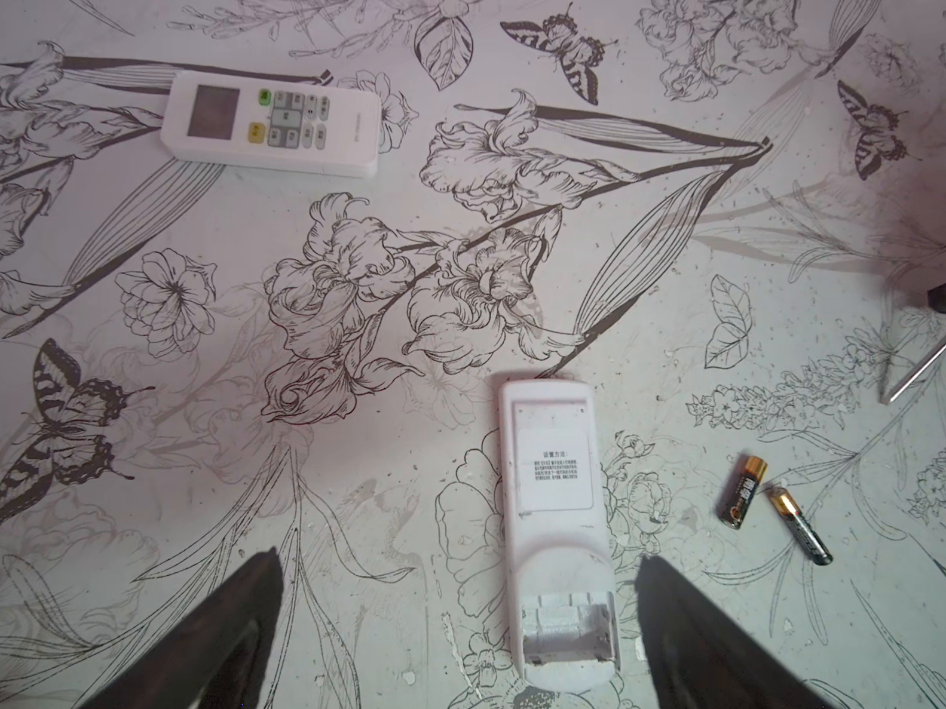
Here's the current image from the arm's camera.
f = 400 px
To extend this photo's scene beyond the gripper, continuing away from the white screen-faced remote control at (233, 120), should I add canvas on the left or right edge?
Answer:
right
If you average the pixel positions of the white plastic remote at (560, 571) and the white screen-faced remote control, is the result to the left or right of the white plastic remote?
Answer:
left
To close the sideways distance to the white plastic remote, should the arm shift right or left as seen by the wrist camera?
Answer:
right
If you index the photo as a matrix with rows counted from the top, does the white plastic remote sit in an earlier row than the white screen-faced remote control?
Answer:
no
